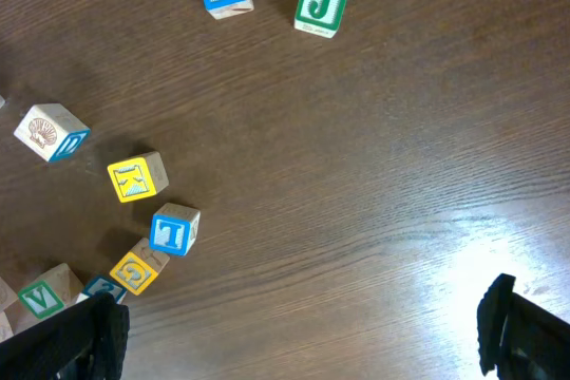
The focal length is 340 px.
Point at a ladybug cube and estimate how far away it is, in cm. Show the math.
Position in the image: (52, 131)
Edges: (35, 152), (68, 111)
Apparent size = √((68 - 35)² + (152 - 111)²) = 53 px
Actual size ≈ 4.0 cm
Depth = focal length · actual size / apparent size = 340 · 4.0 / 53 = 25.7 cm
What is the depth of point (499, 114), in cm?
27.6
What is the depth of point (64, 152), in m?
0.27
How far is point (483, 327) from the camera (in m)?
0.09
